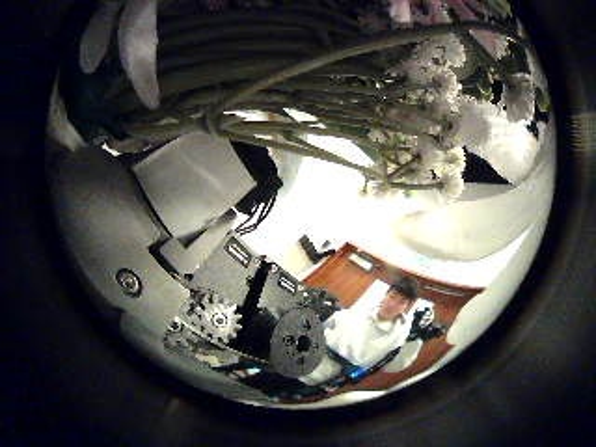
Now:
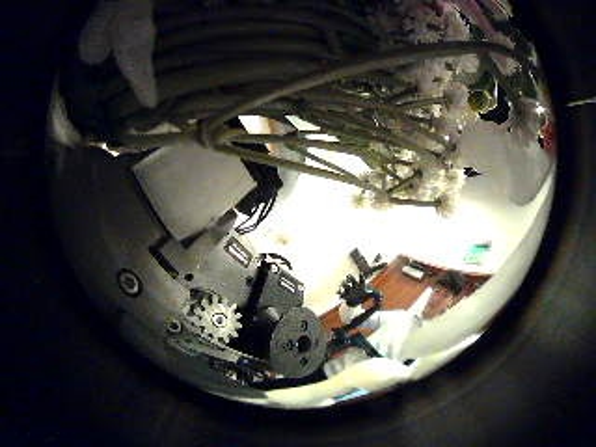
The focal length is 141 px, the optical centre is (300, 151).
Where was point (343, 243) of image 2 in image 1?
[292, 228]
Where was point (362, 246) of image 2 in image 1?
[311, 232]
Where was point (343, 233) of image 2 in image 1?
[293, 219]
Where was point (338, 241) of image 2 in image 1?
[286, 226]
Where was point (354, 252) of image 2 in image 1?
[303, 238]
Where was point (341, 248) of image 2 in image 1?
[290, 234]
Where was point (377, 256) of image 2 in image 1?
[325, 241]
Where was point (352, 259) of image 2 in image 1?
[301, 245]
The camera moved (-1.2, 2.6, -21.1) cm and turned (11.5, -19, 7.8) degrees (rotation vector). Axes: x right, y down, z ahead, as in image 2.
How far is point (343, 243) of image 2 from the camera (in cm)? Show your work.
Same point in image 1: (292, 228)
Lens distortion: too large to triangulate
Estimated depth: about 122.3 cm
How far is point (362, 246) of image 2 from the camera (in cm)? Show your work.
Same point in image 1: (311, 232)
Lens distortion: too large to triangulate
Estimated depth: about 125.0 cm
